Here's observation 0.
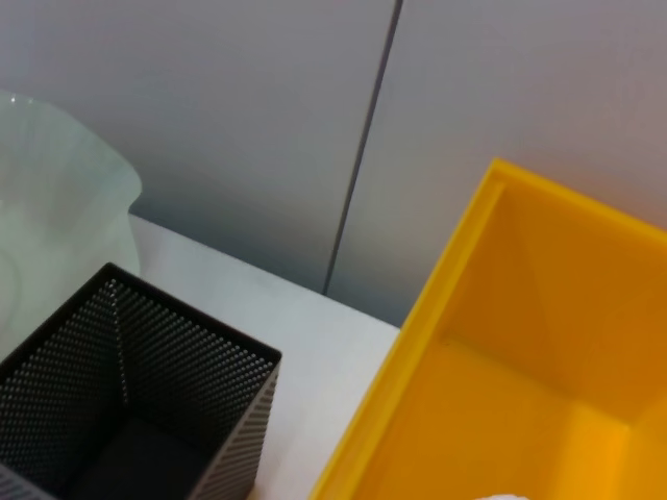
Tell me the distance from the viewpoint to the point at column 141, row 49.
337 mm
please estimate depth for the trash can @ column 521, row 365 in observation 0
346 mm
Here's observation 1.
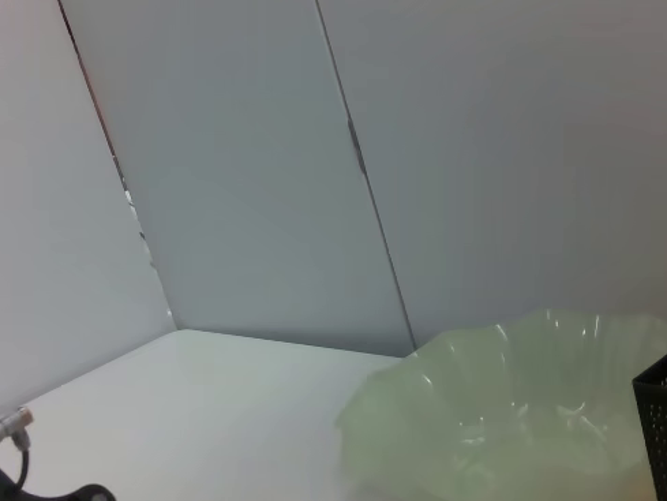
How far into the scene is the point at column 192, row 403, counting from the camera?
770 mm
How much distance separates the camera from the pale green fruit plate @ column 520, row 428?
547 mm
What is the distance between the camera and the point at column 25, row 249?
918 mm
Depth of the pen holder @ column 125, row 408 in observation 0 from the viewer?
284 mm
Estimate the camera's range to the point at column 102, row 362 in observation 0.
242 mm
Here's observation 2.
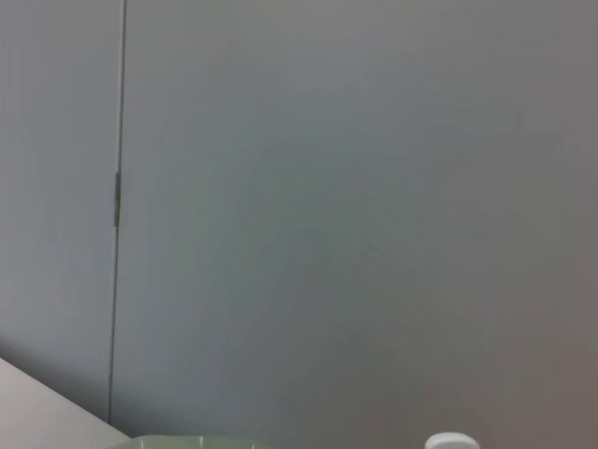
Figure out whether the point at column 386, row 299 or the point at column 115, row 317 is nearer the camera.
the point at column 386, row 299
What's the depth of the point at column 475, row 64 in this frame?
339 mm
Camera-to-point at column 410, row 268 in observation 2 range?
380 mm
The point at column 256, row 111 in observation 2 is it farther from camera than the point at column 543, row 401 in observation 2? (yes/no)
yes
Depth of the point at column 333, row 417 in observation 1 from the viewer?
655 mm
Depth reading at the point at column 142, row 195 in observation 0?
418 mm
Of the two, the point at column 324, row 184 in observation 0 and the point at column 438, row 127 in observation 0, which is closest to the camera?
the point at column 438, row 127 in observation 0
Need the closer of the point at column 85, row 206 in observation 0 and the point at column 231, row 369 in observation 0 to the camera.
the point at column 231, row 369 in observation 0
